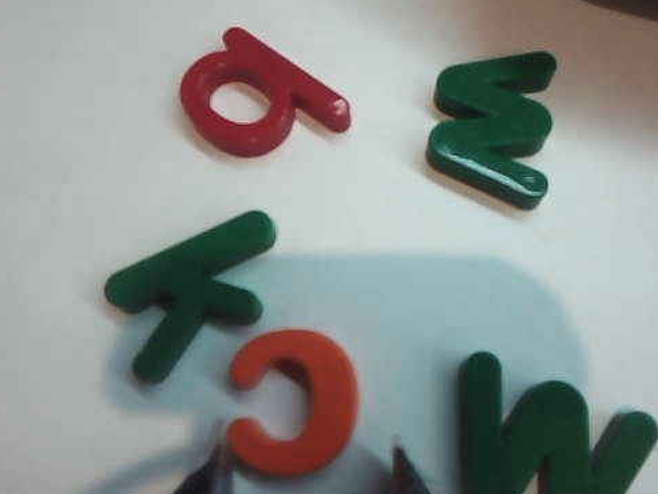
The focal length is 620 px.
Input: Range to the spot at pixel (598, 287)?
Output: Depth: 114 millimeters.
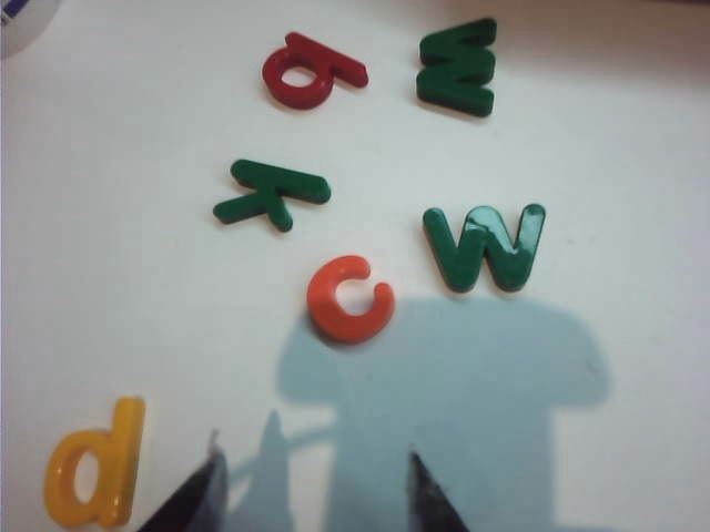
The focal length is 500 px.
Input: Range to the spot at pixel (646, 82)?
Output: Depth: 149 millimeters.
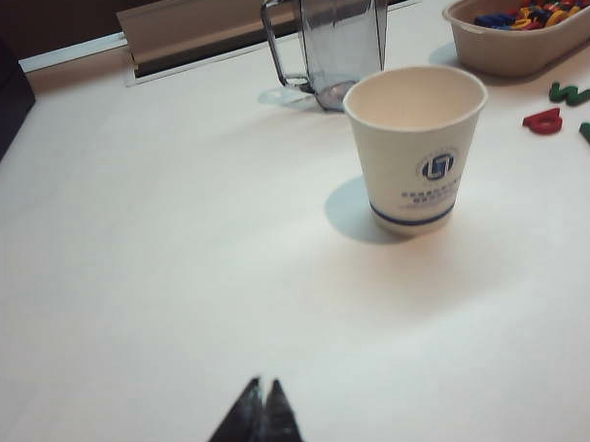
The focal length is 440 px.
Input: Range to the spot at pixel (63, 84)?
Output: Depth: 575 millimeters.
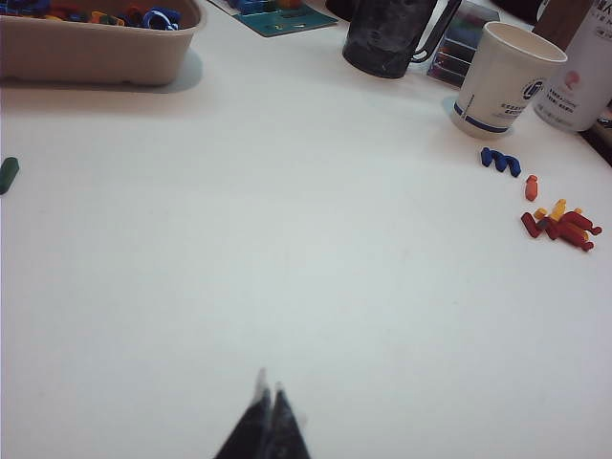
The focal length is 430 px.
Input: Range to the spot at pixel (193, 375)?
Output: Depth: 182 millimeters.
